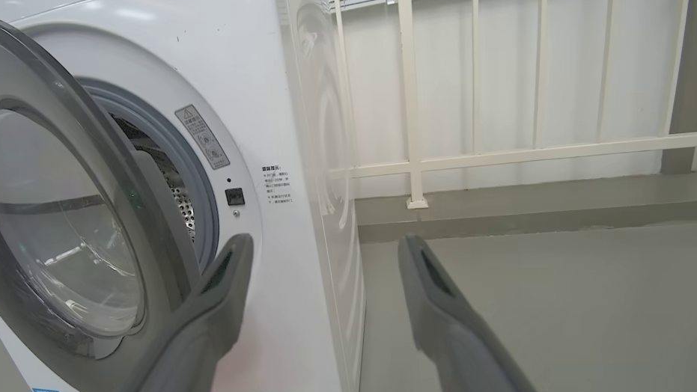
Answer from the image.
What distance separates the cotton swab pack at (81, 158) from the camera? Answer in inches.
Not in frame.
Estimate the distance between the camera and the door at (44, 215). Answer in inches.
19.1 in.
